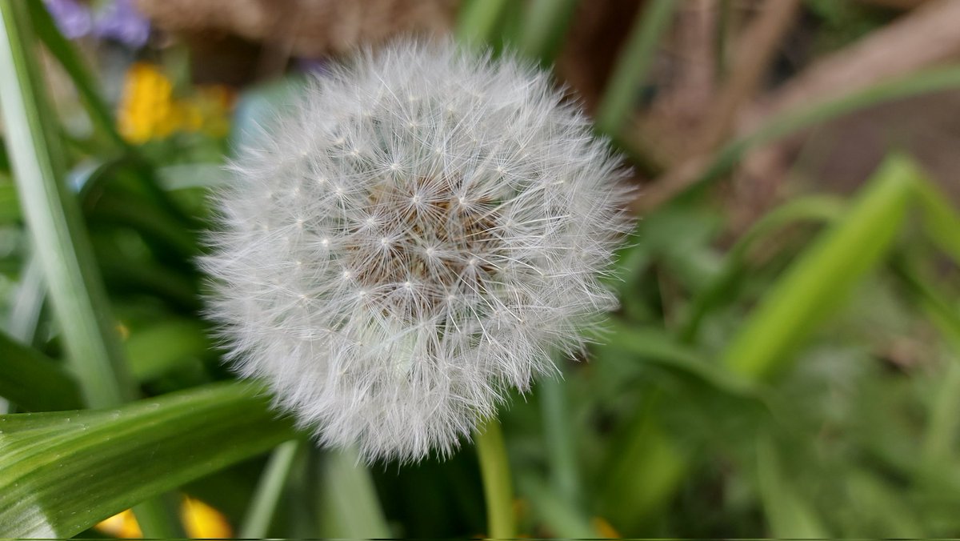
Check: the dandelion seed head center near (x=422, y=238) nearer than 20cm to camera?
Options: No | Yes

Yes

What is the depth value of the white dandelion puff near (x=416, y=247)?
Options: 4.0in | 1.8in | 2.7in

2.7in

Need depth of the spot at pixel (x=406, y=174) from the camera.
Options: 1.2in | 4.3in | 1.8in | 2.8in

2.8in

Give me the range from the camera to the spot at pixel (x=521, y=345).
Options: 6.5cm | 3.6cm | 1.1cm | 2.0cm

6.5cm

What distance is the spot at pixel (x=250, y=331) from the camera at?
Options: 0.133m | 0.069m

0.069m

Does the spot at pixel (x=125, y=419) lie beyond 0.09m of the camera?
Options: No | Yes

No

